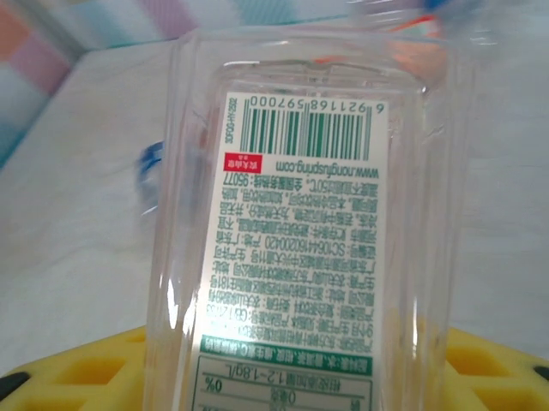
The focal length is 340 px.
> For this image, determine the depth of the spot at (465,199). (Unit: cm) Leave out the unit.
25.5
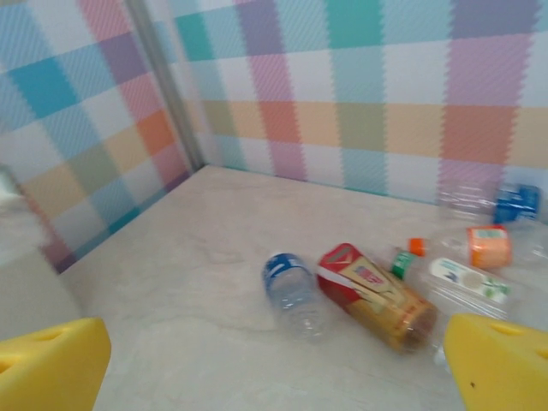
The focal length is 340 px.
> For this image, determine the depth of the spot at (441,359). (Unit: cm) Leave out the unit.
32.3
